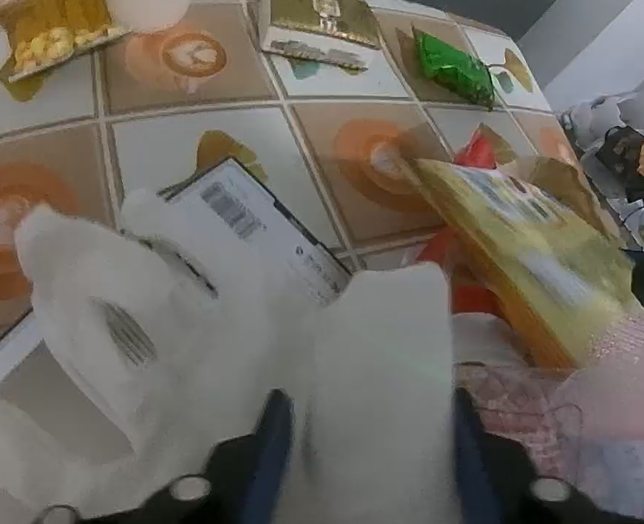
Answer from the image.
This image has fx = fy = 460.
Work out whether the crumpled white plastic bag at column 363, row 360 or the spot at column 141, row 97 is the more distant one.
the spot at column 141, row 97

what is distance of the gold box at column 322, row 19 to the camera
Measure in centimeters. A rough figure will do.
around 26 centimetres

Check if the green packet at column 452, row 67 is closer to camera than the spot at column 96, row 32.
no

